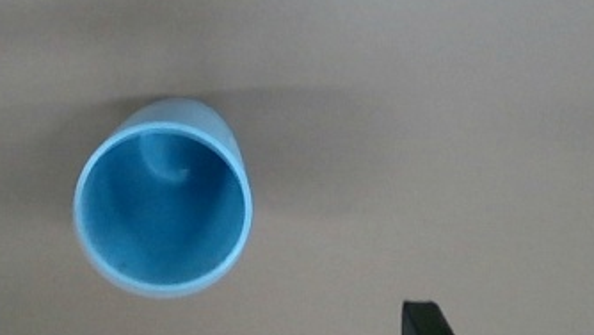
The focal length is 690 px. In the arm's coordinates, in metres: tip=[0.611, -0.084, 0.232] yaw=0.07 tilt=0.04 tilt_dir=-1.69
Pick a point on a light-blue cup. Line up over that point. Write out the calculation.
Light-blue cup: at (162, 195)
Where the gripper would land: (220, 139)
Gap right in the image ~ -0.033 m
Gap up in the image ~ -0.042 m
Image right, in the arm's axes = (cos(yaw), sin(yaw)) = (cos(0.07), sin(0.07)) = (0.998, 0.070)
Image up, in the arm's axes = (-sin(yaw), cos(yaw)) = (-0.070, 0.998)
Move = gap right * image right + gap up * image up = -0.033 * (0.998, 0.070) + (-0.042) * (-0.070, 0.998) = (-0.030, -0.044) m
Target = tip + move = (0.611, -0.084) + (-0.030, -0.044) = (0.581, -0.128) m
Distance to move = sqrt((-0.030)**2 + (-0.044)**2) = 0.053 m
Lined up to begin with (within 0.02 m)? 0.053 >= 0.02, so no
